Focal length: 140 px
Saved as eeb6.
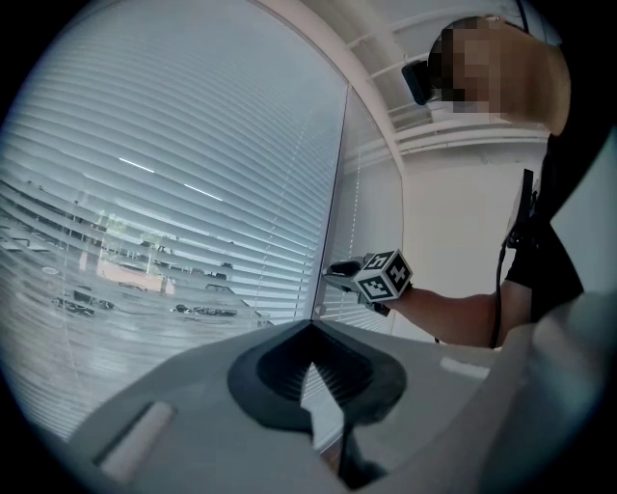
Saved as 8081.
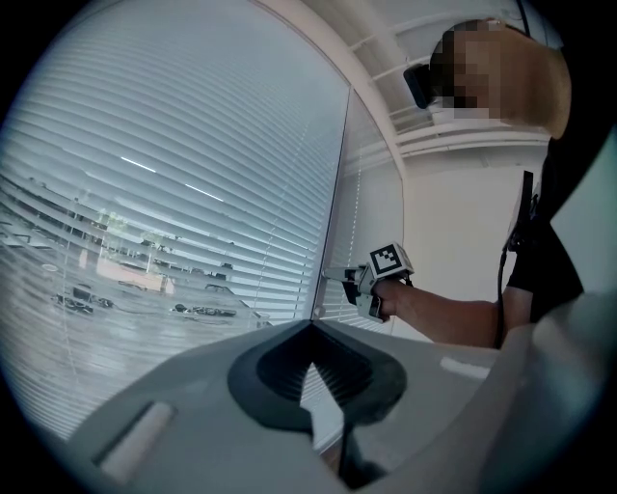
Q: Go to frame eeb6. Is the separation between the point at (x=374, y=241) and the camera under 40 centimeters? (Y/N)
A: N.
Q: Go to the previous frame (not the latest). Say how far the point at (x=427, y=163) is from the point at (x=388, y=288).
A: The distance is about 175.7 centimeters.
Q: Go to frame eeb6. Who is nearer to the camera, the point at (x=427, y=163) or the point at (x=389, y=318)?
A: It looks like the point at (x=389, y=318) is nearer.
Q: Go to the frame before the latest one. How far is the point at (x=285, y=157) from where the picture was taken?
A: Roughly 36.8 centimeters from the viewpoint.
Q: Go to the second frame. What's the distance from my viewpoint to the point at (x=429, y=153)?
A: I'd estimate 119.4 centimeters.
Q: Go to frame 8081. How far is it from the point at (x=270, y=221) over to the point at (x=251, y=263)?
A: I'd say 10.9 centimeters.
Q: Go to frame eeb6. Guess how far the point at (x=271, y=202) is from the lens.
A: It's roughly 33.8 centimeters from the lens.
